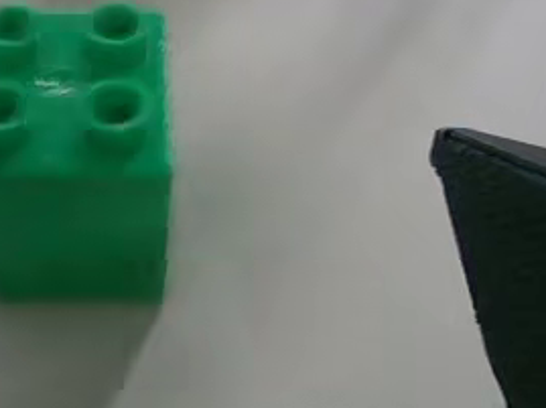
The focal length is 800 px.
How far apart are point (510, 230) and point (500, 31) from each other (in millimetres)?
105

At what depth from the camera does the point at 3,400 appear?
122 millimetres

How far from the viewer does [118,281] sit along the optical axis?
131 millimetres

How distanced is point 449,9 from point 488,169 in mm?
102

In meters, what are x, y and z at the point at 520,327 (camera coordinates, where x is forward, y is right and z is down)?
(0.090, 0.025, 0.012)

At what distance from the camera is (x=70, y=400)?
0.124m

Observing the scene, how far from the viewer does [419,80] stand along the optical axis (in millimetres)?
173

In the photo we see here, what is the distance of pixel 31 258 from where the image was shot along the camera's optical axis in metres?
0.124

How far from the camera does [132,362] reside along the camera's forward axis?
0.129 m

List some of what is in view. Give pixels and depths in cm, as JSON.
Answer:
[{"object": "green cube", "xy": [70, 147], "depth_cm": 11.1}]

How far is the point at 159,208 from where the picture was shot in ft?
0.382

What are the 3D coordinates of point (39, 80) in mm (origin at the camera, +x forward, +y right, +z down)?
(117, -35, -19)

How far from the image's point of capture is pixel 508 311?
0.093 meters
